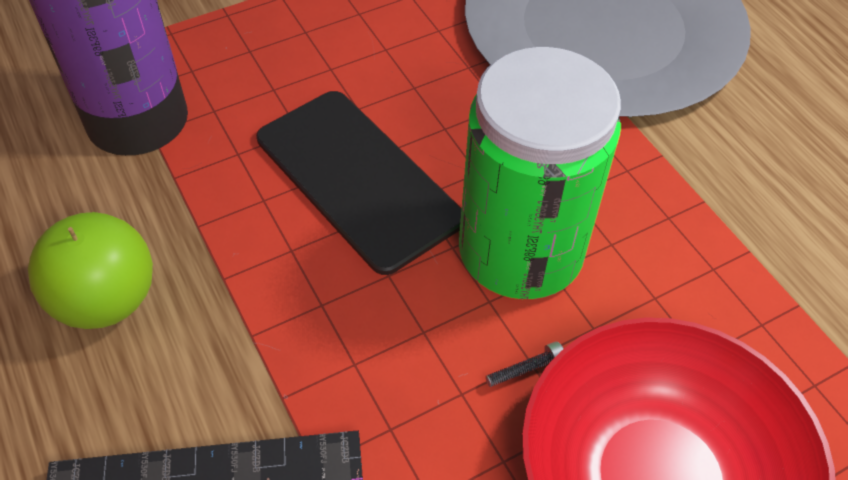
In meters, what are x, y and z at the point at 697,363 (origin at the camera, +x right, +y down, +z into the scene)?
(0.164, 0.074, 0.534)

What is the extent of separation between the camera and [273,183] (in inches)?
25.16

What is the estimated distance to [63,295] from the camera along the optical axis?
1.711 ft

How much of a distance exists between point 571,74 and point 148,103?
301 mm

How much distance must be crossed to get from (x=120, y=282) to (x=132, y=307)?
0.024 metres

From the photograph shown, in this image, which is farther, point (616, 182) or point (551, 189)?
point (616, 182)

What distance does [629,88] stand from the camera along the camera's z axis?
0.687 m

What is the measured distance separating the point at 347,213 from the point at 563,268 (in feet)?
0.507

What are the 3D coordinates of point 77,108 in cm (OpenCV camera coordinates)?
(-24.4, -9.3, 63.1)

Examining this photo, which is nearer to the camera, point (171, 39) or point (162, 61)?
point (162, 61)

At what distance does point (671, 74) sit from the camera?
0.698 metres

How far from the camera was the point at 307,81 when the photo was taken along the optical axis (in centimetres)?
69.9

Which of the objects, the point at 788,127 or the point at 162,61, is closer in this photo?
the point at 162,61

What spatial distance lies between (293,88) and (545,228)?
272mm

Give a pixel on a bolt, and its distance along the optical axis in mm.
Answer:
[525, 365], 544 mm

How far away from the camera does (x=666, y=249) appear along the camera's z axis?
610 millimetres

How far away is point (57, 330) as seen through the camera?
0.567m

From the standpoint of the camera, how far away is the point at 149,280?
1.822ft

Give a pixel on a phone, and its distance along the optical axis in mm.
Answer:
(361,181), 631 mm
